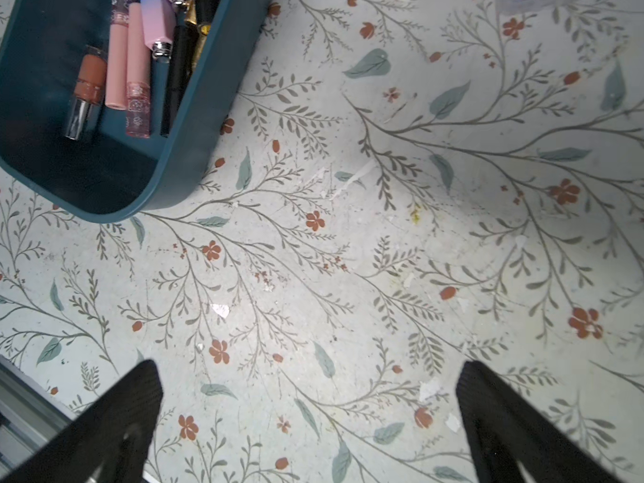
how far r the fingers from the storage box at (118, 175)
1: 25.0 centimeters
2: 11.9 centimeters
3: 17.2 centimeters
1
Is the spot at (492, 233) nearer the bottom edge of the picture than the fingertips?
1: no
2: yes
1
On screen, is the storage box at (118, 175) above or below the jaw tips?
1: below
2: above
2
